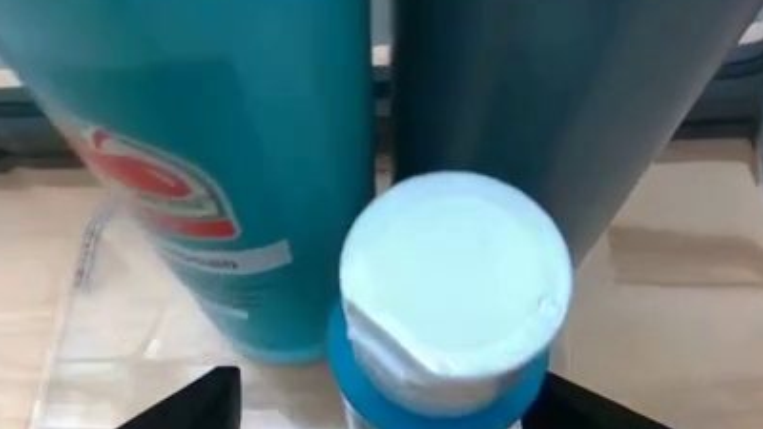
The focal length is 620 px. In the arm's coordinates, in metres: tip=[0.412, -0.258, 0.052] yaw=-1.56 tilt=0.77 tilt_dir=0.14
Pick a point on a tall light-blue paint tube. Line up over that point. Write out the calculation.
Tall light-blue paint tube: at (214, 134)
Going straight down, the gripper lands at: (384, 394)
Offset right in the picture ≈ -0.017 m
Offset up in the picture ≈ 0.018 m
Picture right, in the arm's axes = (cos(yaw), sin(yaw)) = (cos(-1.56), sin(-1.56)) = (0.011, -1.000)
Picture up, in the arm's axes = (-sin(yaw), cos(yaw)) = (1.000, 0.011)
Move = offset right × picture right + offset up × picture up = -0.017 × (0.011, -1.000) + 0.018 × (1.000, 0.011) = (0.018, 0.017) m
Target = tip + move = (0.412, -0.258) + (0.018, 0.017) = (0.430, -0.241) m
Length of the move = √(0.018² + 0.017²) = 0.025 m
Lined up to begin with (within 0.02 m)? 0.025 ≥ 0.02, so no
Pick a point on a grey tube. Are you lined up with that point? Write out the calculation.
Grey tube: at (563, 77)
Going straight down, the gripper lands at: (384, 394)
Offset right in the picture ≈ 0.025 m
Offset up in the picture ≈ 0.028 m
Picture right, in the arm's axes = (cos(yaw), sin(yaw)) = (cos(-1.56), sin(-1.56)) = (0.011, -1.000)
Picture up, in the arm's axes = (-sin(yaw), cos(yaw)) = (1.000, 0.011)
Move = offset right × picture right + offset up × picture up = 0.025 × (0.011, -1.000) + 0.028 × (1.000, 0.011) = (0.028, -0.025) m
Target = tip + move = (0.412, -0.258) + (0.028, -0.025) = (0.440, -0.283) m
Length of the move = √(0.028² + (-0.025)²) = 0.038 m
Lined up (within 0.02 m)? 0.038 ≥ 0.02, so no
